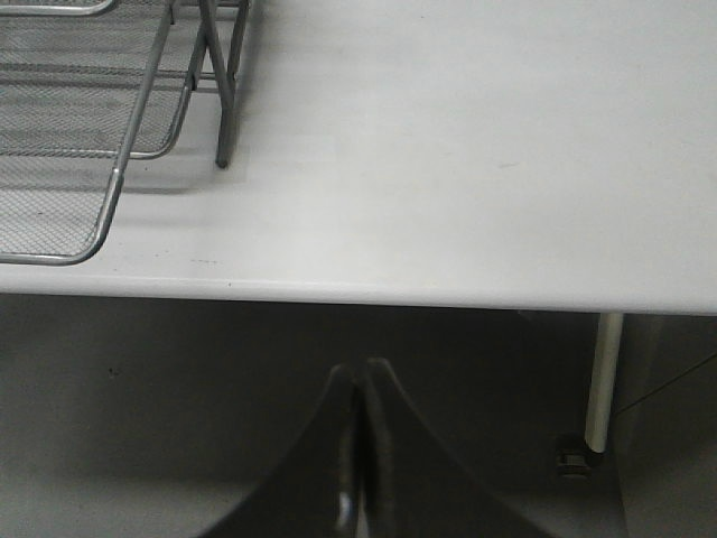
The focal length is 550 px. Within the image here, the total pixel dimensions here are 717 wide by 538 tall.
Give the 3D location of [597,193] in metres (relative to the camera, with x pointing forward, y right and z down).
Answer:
(0.462, 0.202, -0.052)

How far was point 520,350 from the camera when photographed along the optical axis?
115.4 cm

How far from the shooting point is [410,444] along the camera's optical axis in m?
0.080

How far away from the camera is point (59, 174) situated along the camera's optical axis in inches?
18.73

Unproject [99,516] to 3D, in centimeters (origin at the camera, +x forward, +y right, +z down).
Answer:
(105.7, -48.6, 49.3)

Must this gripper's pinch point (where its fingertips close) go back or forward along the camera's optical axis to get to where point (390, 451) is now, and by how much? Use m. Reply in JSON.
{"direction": "back", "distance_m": 0.038}

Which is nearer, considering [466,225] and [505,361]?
[466,225]

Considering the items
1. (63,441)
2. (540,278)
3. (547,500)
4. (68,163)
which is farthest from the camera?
(63,441)

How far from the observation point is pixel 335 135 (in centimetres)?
49.6

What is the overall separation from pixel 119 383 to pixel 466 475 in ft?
4.026

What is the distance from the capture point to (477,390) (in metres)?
1.120

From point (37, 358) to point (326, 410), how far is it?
131.0 centimetres

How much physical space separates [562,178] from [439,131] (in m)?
0.114

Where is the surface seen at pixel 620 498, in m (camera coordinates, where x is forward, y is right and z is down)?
(1.016, 0.484, 0.441)

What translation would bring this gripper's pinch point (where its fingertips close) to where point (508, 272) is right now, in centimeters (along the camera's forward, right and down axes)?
(31.0, 11.5, -1.9)

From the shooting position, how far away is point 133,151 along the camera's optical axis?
0.430 m

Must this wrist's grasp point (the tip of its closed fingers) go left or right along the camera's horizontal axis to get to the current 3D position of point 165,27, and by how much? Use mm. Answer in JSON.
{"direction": "left", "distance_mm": 131}

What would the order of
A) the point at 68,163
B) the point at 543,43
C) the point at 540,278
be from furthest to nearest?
the point at 543,43, the point at 68,163, the point at 540,278

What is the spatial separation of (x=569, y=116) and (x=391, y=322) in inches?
26.11

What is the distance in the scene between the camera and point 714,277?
1.396ft

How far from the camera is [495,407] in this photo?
110.5cm

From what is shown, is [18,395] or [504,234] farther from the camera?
[18,395]

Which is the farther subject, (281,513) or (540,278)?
(540,278)

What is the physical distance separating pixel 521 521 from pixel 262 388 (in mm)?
1133

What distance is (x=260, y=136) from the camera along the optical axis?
0.495 metres

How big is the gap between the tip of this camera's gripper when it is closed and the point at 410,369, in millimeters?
1047

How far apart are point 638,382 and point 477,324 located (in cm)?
38.5
